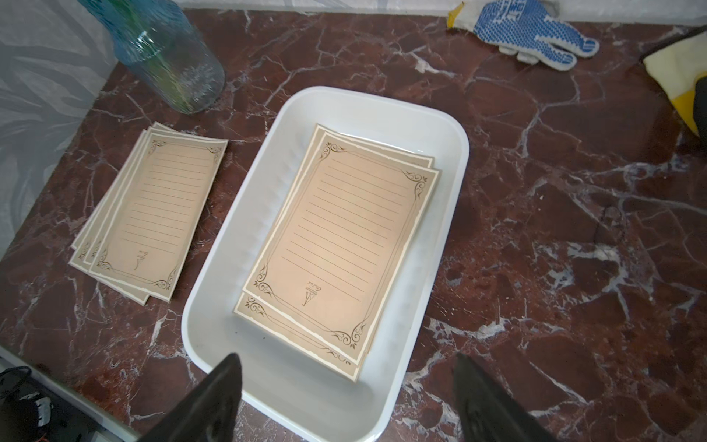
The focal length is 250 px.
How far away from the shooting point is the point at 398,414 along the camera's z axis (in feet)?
0.93

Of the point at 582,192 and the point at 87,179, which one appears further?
the point at 87,179

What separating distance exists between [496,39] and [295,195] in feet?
1.25

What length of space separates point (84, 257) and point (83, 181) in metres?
0.15

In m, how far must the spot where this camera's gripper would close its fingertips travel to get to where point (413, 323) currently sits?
0.16

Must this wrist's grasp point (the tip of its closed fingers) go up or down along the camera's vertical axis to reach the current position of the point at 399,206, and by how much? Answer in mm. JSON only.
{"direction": "up", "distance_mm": 72}

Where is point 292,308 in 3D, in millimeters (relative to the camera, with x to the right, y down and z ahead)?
(-71, 107, 332)

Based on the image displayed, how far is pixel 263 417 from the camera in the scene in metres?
0.31

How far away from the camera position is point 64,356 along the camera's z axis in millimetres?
384

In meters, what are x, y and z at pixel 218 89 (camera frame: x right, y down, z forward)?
(-0.238, -0.233, 0.467)

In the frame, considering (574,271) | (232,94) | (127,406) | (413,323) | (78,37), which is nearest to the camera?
(413,323)

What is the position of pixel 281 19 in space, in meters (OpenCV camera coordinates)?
(-0.129, -0.381, 0.500)

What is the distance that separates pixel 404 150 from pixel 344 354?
0.879 ft

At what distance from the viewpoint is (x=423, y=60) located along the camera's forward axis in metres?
0.41

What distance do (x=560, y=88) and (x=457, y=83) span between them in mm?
137

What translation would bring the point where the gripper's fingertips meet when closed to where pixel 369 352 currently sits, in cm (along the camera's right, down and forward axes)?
(2.8, 9.6, 20.5)

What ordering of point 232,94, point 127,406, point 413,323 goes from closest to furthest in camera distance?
point 413,323 < point 127,406 < point 232,94

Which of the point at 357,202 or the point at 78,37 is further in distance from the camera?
the point at 78,37

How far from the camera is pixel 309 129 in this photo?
0.38m

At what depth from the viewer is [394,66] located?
1.365 ft

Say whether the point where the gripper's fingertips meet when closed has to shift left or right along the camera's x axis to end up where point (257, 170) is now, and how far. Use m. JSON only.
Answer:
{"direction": "left", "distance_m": 0.116}

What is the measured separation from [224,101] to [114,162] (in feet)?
0.80

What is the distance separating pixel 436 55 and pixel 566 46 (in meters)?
0.18

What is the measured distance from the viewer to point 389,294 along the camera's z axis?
311 millimetres

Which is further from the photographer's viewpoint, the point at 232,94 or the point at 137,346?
the point at 232,94

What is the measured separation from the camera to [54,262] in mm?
440

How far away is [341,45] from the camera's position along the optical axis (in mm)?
450
